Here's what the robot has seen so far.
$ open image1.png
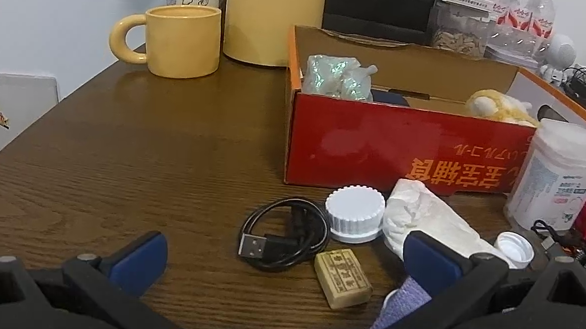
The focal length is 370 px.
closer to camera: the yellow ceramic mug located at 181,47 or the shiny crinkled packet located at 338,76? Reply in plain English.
Comparing the yellow ceramic mug located at 181,47 with the shiny crinkled packet located at 338,76, the nearer to the camera is the shiny crinkled packet.
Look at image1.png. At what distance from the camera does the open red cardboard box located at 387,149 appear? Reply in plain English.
The estimated depth of the open red cardboard box located at 387,149 from the camera is 24.5 centimeters.
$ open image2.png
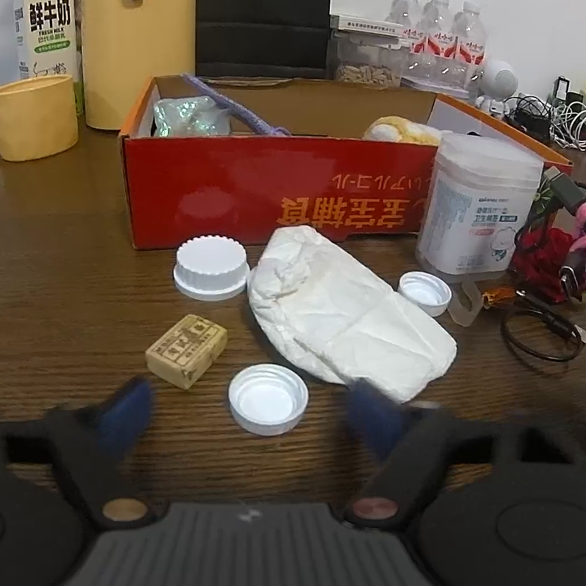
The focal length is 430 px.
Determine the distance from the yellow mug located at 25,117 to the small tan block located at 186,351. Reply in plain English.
distance from the yellow mug located at 25,117 to the small tan block located at 186,351 is roughly 33.6 centimeters
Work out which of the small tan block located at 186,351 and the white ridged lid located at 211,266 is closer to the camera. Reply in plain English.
Out of the small tan block located at 186,351 and the white ridged lid located at 211,266, closest to the camera is the small tan block.
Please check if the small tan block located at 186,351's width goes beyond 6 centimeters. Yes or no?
no
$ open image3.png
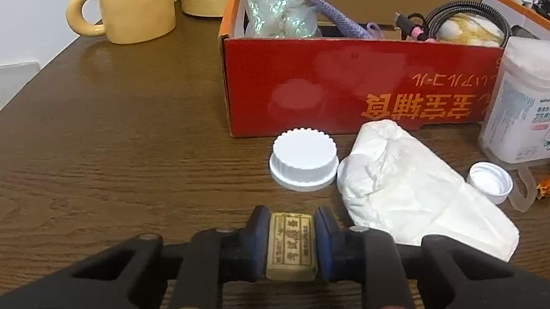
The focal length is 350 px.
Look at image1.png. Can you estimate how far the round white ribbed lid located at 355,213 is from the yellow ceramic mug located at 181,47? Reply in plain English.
As the crow flies, the yellow ceramic mug located at 181,47 to the round white ribbed lid located at 355,213 is 29.5 centimeters.
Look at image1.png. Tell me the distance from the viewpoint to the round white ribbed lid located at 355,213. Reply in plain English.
Seen from the camera, the round white ribbed lid located at 355,213 lies at a depth of 21.8 centimeters.
